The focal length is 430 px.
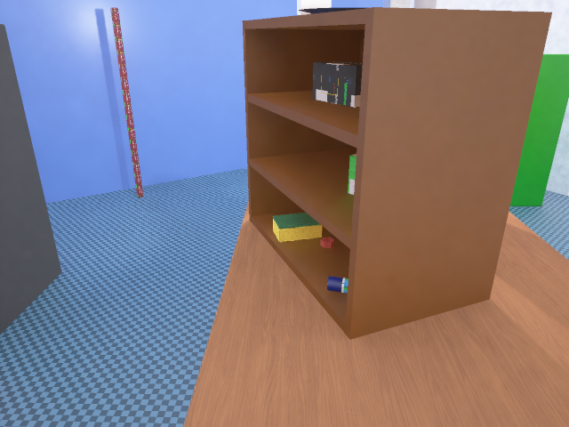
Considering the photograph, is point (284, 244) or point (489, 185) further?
point (284, 244)

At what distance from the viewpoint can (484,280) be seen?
29.33 inches

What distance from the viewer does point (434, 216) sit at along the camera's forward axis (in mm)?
642

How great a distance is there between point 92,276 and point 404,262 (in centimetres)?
198.0

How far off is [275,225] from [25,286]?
5.076ft

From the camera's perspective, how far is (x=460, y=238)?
26.84 inches

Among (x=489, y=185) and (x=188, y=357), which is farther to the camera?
(x=188, y=357)

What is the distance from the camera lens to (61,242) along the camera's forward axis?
2.584 m

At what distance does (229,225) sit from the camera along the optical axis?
2.814m

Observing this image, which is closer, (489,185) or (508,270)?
(489,185)

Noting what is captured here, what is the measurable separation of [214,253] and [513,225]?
1.700 m

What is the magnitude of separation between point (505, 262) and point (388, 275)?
39.0 centimetres

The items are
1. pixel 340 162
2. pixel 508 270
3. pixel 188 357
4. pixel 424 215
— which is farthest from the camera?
pixel 188 357

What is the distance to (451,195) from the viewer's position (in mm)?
640

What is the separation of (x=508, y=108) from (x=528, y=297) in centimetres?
36.3

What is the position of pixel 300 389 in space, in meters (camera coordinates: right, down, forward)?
(0.022, 0.237, 0.574)

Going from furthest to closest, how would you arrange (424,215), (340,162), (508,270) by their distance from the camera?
(340,162) > (508,270) > (424,215)

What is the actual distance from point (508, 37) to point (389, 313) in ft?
1.420

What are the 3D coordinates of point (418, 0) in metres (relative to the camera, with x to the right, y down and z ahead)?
(0.215, -0.342, 0.684)

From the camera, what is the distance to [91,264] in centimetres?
233.3

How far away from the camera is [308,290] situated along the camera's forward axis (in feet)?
2.611

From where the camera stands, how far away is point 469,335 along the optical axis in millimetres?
676

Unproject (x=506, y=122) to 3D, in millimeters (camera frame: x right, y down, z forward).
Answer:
(328, -135, 630)
